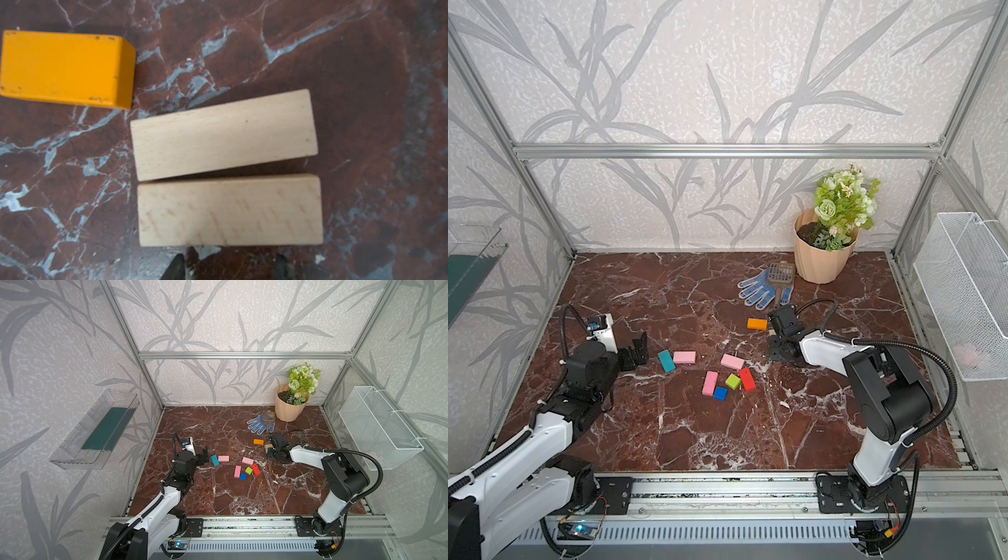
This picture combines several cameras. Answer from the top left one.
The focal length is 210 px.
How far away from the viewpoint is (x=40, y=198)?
0.362ft

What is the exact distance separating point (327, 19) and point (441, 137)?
69mm

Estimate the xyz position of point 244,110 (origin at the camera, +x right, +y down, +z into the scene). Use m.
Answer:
(0.008, -0.011, 0.085)

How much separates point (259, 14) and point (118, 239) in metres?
0.124

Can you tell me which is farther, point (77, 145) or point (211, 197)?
point (77, 145)

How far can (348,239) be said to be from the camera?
0.093 m

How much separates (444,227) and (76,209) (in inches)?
6.76

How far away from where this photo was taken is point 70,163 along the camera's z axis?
0.109 m

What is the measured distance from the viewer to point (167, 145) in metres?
0.089

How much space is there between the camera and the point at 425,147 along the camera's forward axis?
0.091m

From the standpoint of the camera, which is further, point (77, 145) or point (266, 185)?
point (77, 145)

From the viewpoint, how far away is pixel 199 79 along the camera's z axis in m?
0.103

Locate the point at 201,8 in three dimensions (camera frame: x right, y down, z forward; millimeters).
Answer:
(-11, -60, 104)

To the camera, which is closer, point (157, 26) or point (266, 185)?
point (266, 185)

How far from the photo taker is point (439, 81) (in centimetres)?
9.1

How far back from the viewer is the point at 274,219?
0.273ft

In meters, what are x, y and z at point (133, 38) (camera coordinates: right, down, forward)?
(-0.045, -0.047, 0.107)

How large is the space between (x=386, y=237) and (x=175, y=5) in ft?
0.462

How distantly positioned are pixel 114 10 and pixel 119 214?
0.096 metres

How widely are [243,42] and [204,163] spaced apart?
0.187 ft

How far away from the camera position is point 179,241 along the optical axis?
8.7 centimetres
